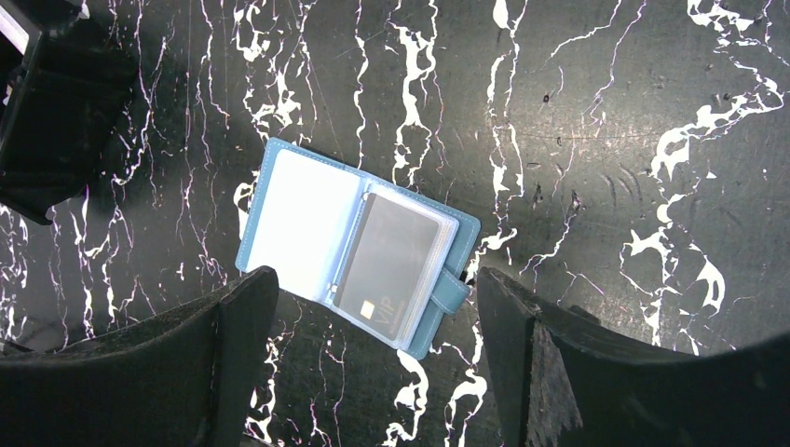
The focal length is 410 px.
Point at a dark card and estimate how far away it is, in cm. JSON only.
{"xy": [396, 233], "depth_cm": 26.0}
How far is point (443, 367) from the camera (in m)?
0.275
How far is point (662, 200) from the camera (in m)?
0.219
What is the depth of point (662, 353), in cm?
6.9
